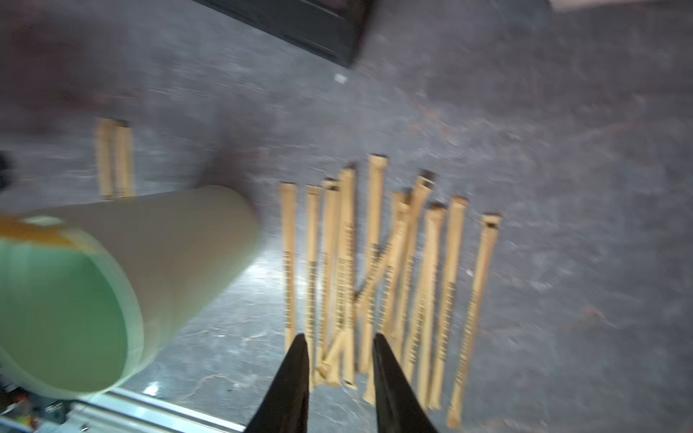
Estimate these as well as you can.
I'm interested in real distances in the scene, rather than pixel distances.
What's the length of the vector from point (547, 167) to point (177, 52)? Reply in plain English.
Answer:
About 39.5 cm, straight-line.
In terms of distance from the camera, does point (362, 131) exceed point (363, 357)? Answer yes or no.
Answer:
No.
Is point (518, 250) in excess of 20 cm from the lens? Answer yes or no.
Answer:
Yes.
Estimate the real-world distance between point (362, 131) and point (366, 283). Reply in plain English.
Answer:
They're about 15.5 cm apart.
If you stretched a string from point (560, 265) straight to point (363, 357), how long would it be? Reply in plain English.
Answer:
It comes to 23.4 cm.
